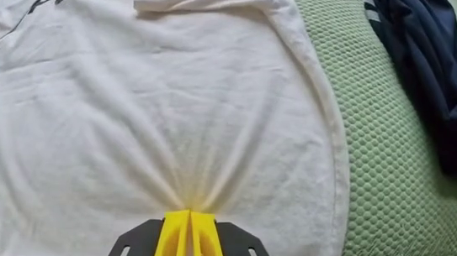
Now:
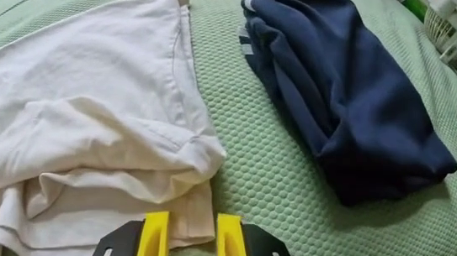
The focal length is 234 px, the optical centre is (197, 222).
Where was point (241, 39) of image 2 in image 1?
[367, 5]
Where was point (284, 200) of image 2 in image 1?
[406, 151]
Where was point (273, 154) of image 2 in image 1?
[398, 109]
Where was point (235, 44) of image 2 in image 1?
[358, 7]
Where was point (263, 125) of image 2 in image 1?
[389, 82]
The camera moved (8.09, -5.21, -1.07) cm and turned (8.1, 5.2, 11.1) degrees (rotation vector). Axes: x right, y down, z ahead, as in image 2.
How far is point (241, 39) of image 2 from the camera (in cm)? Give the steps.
Same point in image 1: (367, 5)
Lens distortion: too large to triangulate
Estimated depth ≈ 21.6 cm
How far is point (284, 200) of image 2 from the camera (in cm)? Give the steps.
Same point in image 1: (406, 151)
Lens distortion: too large to triangulate
Estimated depth ≈ 18.2 cm
